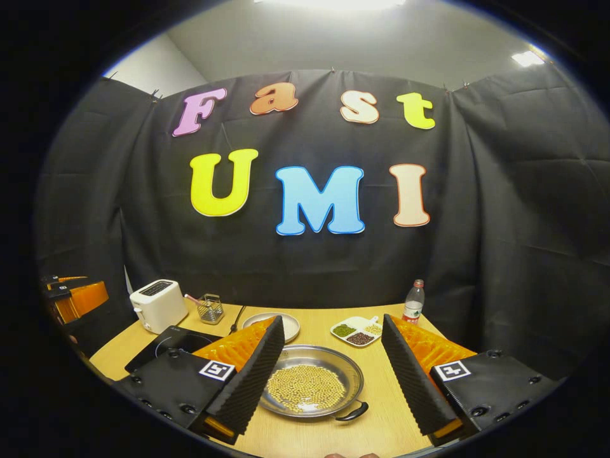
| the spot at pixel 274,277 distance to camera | 81.7 centimeters |
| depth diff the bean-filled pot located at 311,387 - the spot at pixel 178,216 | -45.7 centimeters |
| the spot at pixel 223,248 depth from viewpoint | 81.2 centimeters |
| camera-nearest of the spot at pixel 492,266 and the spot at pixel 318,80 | The spot at pixel 492,266 |
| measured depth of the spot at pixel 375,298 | 80.7 centimeters |
